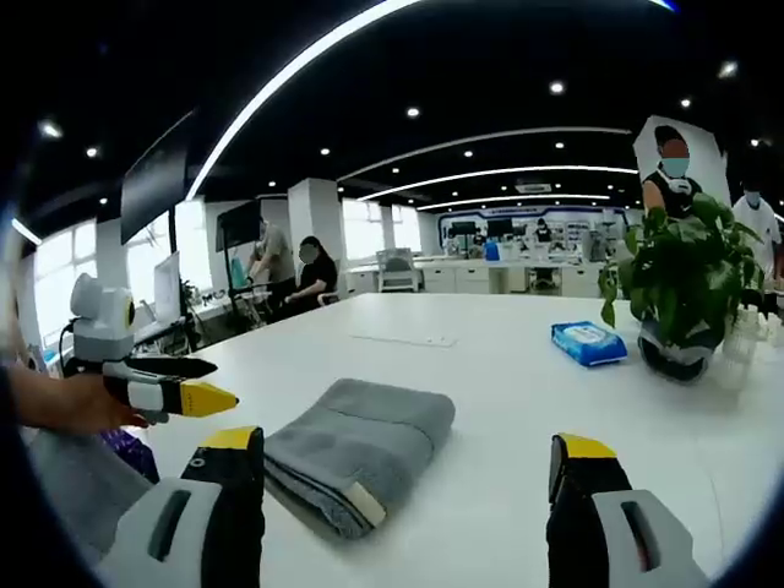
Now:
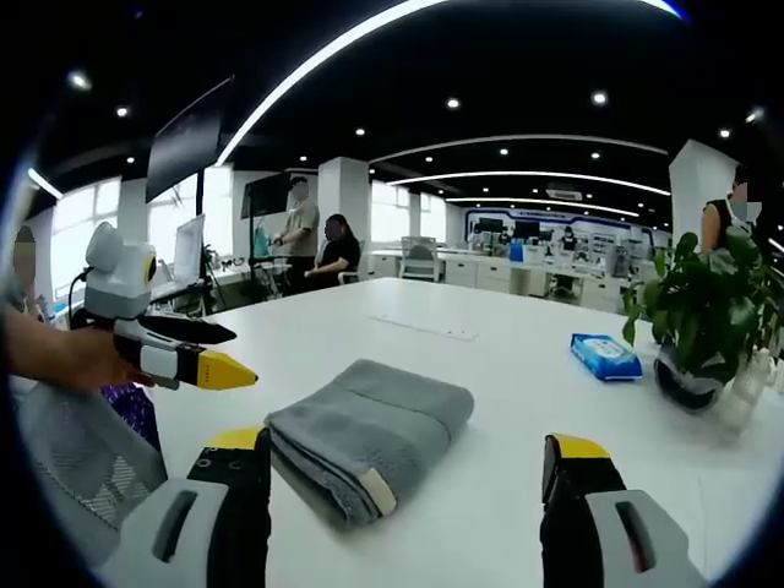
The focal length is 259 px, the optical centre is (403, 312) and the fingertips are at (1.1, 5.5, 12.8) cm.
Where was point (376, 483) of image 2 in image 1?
[362, 496]
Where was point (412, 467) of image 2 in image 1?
[397, 477]
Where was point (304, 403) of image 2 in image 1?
[291, 427]
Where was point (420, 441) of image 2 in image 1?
[404, 452]
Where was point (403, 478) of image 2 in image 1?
[389, 489]
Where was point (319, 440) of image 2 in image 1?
[306, 461]
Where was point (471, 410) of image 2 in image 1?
[452, 416]
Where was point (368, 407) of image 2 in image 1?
[351, 424]
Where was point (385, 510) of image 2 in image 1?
[375, 521]
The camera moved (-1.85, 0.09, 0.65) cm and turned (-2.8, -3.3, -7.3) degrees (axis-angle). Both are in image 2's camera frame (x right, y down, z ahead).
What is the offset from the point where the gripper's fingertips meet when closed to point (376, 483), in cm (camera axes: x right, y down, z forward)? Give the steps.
In image 1: (362, 496)
Lens distortion: too large to triangulate
Depth by eye ≈ 15.8 cm
Right of the camera ≈ -1.9 cm
Down from the camera ≈ 12.4 cm
Offset = (right, down, depth) - fingertips = (-1.9, 12.4, 15.8) - (1.1, 5.5, 12.8) = (-3.0, 6.9, 3.0) cm
Between the fingers? no
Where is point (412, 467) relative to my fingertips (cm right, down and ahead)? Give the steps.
In image 1: (397, 477)
Lens distortion: too large to triangulate
Depth by eye ≈ 18.4 cm
Right of the camera ≈ 0.7 cm
Down from the camera ≈ 12.6 cm
Offset = (right, down, depth) - fingertips = (0.7, 12.6, 18.4) - (1.1, 5.5, 12.8) = (-0.4, 7.1, 5.6) cm
Between the fingers? no
